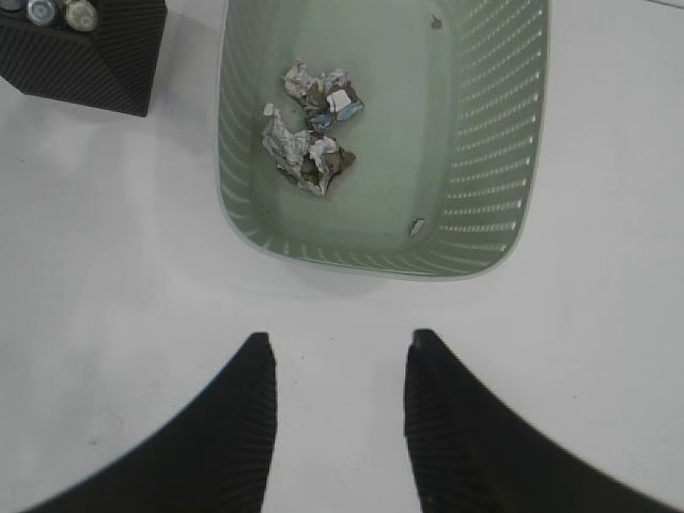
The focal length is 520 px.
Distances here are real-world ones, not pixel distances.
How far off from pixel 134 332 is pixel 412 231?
0.587ft

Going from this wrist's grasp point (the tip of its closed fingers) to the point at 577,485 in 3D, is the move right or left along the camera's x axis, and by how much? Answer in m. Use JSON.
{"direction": "right", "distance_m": 0.029}

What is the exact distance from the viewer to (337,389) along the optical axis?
12.79 inches

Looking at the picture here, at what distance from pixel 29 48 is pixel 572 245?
0.331 m

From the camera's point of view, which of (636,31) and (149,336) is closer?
(149,336)

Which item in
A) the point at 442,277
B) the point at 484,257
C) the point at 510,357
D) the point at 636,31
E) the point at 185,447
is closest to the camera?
the point at 185,447

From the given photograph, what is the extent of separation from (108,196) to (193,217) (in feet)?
0.165

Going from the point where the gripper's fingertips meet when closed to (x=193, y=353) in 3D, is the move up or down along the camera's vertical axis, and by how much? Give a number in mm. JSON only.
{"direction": "down", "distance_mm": 44}

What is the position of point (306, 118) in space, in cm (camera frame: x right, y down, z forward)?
(-2.4, -7.3, 32.5)

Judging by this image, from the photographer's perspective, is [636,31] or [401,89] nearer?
[401,89]

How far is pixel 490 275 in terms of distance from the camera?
1.138 ft

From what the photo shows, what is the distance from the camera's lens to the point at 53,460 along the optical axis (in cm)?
29.6

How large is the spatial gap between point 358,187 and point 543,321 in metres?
0.152

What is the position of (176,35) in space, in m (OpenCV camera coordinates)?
(-0.104, -0.124, 0.328)

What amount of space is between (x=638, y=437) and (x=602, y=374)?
4.9 cm

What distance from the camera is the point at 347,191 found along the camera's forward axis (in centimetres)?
33.4

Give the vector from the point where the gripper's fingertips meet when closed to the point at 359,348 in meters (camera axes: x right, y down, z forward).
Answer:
(0.011, 0.045, 0.208)

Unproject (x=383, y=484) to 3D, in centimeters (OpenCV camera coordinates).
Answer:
(2.4, 15.2, 32.4)

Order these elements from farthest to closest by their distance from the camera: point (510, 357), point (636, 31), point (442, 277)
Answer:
1. point (636, 31)
2. point (510, 357)
3. point (442, 277)

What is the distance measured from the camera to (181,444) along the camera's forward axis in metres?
0.075

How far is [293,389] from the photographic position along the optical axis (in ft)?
1.051

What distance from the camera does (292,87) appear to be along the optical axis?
321mm

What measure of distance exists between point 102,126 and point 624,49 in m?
0.356

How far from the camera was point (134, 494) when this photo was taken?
0.207 ft

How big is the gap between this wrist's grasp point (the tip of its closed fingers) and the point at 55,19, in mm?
177

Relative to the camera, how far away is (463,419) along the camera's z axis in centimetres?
8.1

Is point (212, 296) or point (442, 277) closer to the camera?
point (442, 277)
